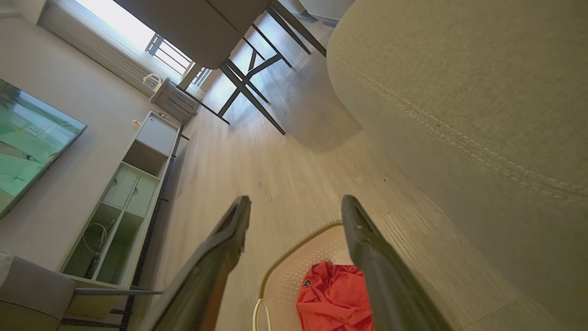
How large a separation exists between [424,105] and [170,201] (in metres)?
2.309

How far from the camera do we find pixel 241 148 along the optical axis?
4.805 ft

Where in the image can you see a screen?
(28, 133)

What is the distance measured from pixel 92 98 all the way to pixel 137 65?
2.082ft

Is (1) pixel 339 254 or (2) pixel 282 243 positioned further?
(2) pixel 282 243

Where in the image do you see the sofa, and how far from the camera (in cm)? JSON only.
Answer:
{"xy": [459, 92], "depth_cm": 19.9}

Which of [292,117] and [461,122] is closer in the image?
[461,122]

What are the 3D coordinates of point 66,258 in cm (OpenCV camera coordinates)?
(-146.2, 61.6, 140.7)

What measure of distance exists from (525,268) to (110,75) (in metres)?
3.805

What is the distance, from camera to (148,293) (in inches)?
50.33

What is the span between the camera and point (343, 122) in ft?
2.771

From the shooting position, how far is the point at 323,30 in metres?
1.433

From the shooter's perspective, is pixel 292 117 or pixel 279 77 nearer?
pixel 292 117

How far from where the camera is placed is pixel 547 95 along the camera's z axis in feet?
0.485

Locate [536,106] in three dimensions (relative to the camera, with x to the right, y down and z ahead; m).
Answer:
(0.172, -0.040, 0.153)

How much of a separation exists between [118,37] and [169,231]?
251.8cm

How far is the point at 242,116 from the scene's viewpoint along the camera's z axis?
1.768 m

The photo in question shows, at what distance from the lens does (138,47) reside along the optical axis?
108.93 inches

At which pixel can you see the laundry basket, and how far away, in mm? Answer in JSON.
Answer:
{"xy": [294, 276], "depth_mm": 545}

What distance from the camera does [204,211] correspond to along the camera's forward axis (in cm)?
140.9
